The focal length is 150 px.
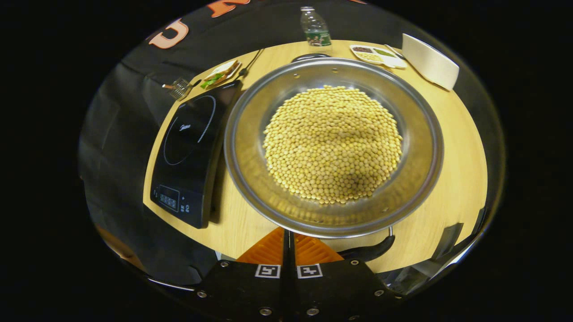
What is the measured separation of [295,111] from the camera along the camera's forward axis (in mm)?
212

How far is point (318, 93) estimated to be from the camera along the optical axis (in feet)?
0.683

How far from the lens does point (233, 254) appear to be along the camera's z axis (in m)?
0.191

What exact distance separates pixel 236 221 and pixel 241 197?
0.047 meters

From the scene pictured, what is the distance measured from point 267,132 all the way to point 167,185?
0.234 m

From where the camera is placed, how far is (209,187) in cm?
19.3

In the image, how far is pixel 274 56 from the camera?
340 mm

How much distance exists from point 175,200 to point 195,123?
0.570ft

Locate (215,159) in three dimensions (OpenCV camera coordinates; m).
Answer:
(-0.114, -0.008, 0.205)

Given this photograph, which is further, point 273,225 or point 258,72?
point 258,72

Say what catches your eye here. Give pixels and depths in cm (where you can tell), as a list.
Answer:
- induction cooktop [188, 150]: 21.9 cm
- table [452, 147]
- pot [333, 143]

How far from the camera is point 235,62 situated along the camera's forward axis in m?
0.354

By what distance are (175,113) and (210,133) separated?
0.230 m

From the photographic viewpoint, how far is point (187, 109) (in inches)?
10.70

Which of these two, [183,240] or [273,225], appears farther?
[183,240]

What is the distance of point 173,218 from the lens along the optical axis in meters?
0.244

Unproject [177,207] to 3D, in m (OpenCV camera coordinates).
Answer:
(-0.194, 0.086, 0.188)

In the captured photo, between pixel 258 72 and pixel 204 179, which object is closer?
pixel 204 179
